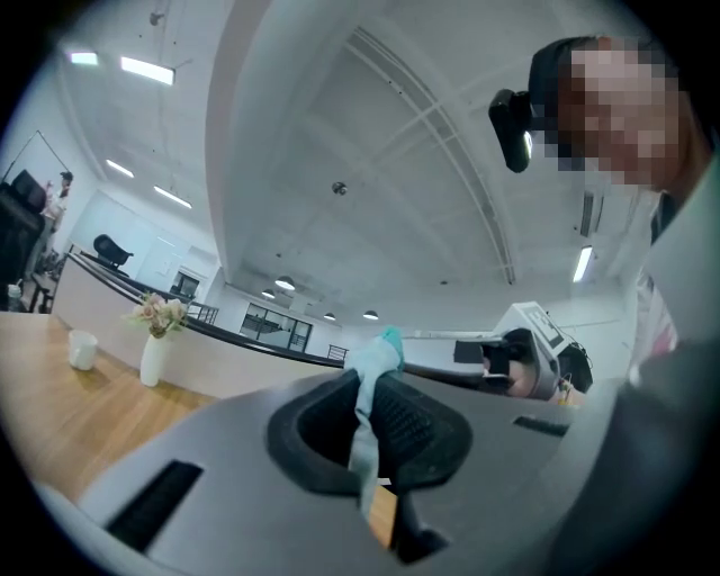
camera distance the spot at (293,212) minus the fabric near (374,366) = 11.0 ft
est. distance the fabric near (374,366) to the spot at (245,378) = 2.5 ft
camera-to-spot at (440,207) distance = 8.7 ft
